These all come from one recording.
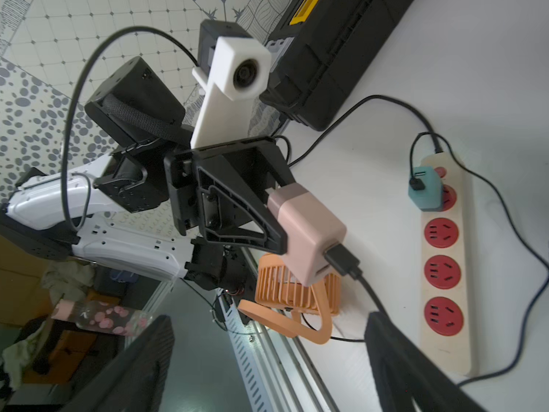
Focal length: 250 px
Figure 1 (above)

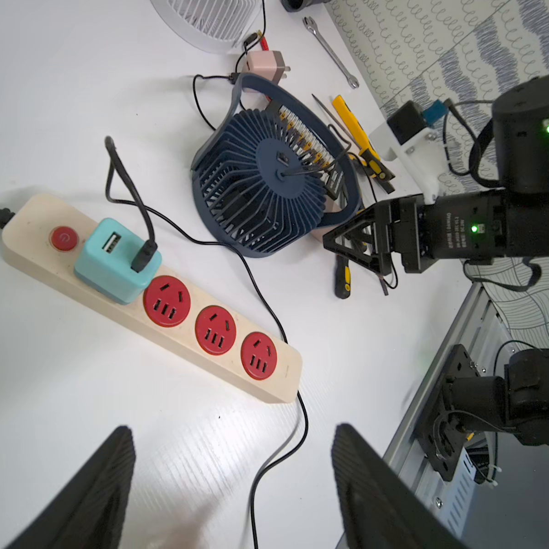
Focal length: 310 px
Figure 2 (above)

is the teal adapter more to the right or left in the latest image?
left

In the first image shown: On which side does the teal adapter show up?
right

